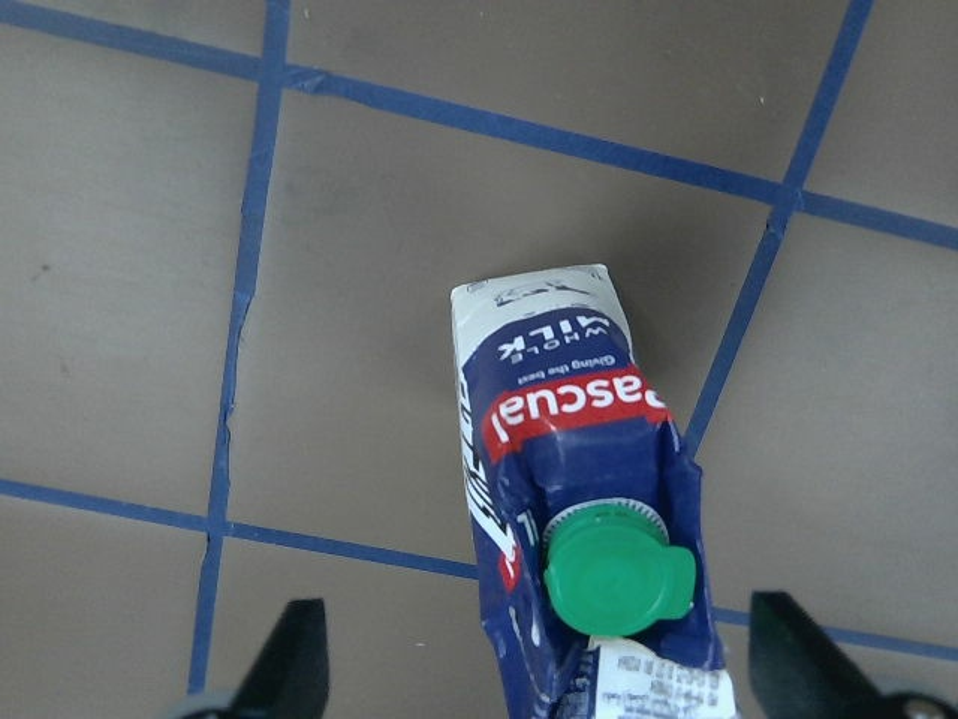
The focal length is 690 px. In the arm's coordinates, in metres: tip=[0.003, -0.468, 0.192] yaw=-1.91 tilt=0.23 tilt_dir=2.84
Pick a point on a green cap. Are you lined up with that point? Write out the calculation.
Green cap: at (617, 577)
Spot straight below the gripper: (532, 596)
Gap right in the image ≈ 0.020 m
Gap up in the image ≈ 0.006 m
Image right, in the arm's axes = (cos(yaw), sin(yaw)) = (cos(-1.91), sin(-1.91)) = (-0.333, -0.943)
Image up, in the arm's axes = (-sin(yaw), cos(yaw)) = (0.943, -0.333)
Move = gap right × image right + gap up × image up = 0.020 × (-0.333, -0.943) + 0.006 × (0.943, -0.333) = (-0.001, -0.021) m
Target = tip + move = (0.003, -0.468) + (-0.001, -0.021) = (0.002, -0.489) m
Distance to move = √((-0.001)² + (-0.021)²) = 0.021 m
Lined up (within 0.02 m)? 0.021 ≥ 0.02, so no
